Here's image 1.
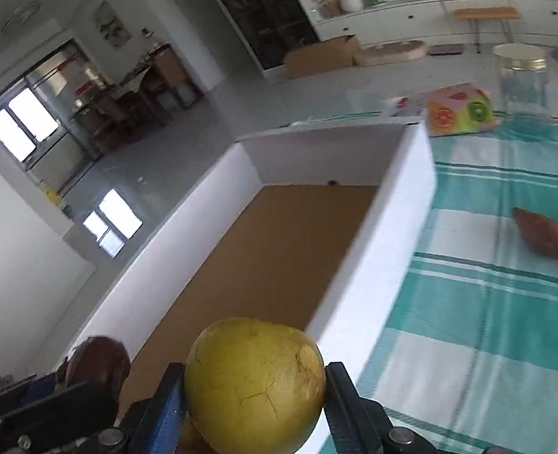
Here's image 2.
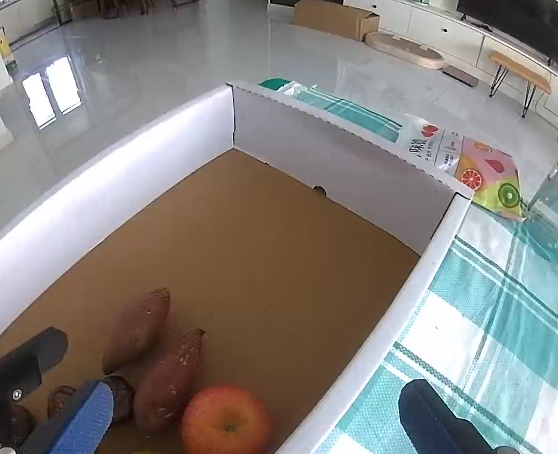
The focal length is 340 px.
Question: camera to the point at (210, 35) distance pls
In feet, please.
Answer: 7.8 ft.

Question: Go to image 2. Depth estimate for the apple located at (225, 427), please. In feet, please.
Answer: 0.6 ft.

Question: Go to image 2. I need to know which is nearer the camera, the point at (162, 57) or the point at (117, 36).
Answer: The point at (162, 57).

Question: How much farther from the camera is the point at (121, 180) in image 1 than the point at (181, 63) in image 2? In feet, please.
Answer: 3.7 ft.

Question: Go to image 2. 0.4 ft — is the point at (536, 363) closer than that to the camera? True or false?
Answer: False.

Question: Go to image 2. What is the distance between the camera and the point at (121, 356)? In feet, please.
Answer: 0.8 ft.

